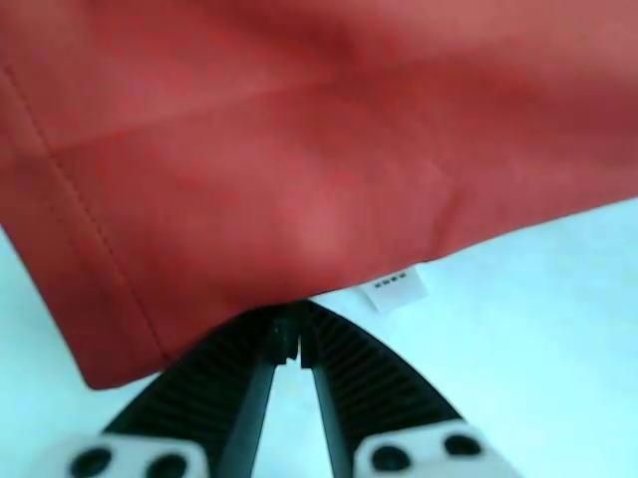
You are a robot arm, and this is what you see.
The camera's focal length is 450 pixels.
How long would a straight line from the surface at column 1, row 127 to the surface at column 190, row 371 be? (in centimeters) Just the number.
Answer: 7
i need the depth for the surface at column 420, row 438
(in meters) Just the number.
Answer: 0.08
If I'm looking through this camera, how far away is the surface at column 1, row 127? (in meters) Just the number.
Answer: 0.10
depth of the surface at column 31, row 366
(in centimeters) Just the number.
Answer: 12
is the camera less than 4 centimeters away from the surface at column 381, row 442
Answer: No
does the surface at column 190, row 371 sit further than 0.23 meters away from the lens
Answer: No
